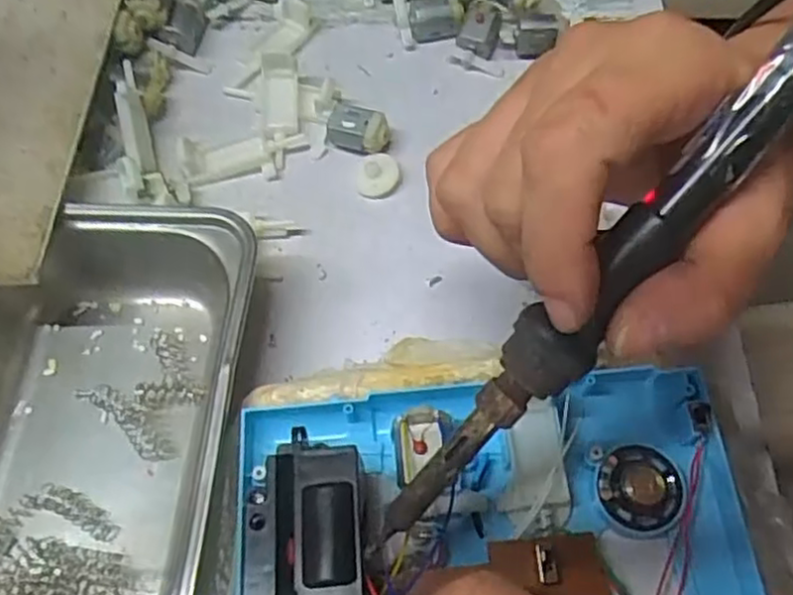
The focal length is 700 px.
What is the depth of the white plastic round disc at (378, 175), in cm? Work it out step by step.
Endpoints: (378, 153), (378, 199)
Actual size: about 2.2 cm
Apparent size = 199 - 153 = 46 px
Depth = focal length * actual size / apparent size = 700 * 2.2 / 46 = 33.5 cm
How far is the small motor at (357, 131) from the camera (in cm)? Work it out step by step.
Endpoints: (326, 129), (390, 129)
Actual size: about 3.1 cm
Apparent size = 390 - 326 = 64 px
Depth = focal length * actual size / apparent size = 700 * 3.1 / 64 = 33.9 cm
